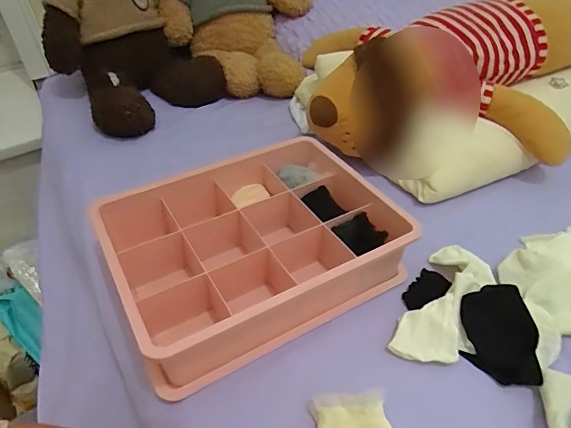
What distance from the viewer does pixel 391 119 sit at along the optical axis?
22.54 inches

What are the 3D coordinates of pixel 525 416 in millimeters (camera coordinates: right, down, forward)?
(214, 181, 373)

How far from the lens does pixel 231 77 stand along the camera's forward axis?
768mm

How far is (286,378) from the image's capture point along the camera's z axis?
38.7cm

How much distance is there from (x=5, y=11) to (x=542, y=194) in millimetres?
1025

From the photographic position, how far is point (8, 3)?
80.8 centimetres

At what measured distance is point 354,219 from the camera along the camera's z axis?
0.47 metres

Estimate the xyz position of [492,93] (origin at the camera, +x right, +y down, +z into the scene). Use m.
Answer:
(0.296, -0.173, 0.598)

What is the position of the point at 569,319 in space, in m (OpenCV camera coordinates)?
(0.290, 0.108, 0.426)

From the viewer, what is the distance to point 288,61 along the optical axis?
0.79 m

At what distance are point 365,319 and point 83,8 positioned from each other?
0.71 m

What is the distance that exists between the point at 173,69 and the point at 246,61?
0.14 meters

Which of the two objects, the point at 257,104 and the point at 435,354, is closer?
the point at 435,354

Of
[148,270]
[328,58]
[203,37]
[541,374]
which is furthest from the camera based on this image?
[203,37]

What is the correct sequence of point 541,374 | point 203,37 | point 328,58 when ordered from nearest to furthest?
1. point 541,374
2. point 328,58
3. point 203,37

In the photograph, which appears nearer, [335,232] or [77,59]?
[335,232]

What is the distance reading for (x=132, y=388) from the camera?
0.42 m

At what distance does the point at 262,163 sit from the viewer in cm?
55.0

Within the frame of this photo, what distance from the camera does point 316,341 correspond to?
41.3 centimetres

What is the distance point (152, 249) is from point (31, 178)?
0.46 meters

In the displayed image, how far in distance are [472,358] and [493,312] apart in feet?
0.17

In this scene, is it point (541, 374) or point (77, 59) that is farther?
point (77, 59)

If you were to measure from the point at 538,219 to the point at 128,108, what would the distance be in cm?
61.4
